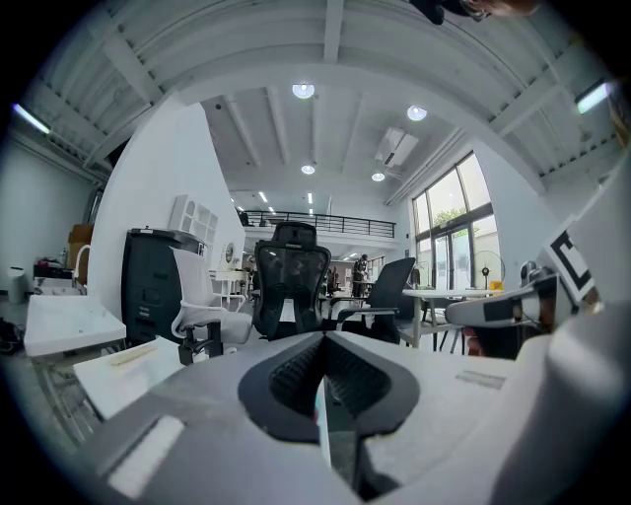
Is the surface at [289, 159] farther from the camera than the surface at [454, 284], or is it the other way around?
the surface at [289, 159]
Is the surface at [346, 140] farther from the camera than the surface at [366, 177], or is it the other way around?
the surface at [366, 177]
Is the surface at [438, 286] farther from the camera than the surface at [204, 282], or is it the other way around?
the surface at [438, 286]
What is the true 3D distance from the surface at [204, 282] to the surface at [454, 284] (m)?
around 4.96 m
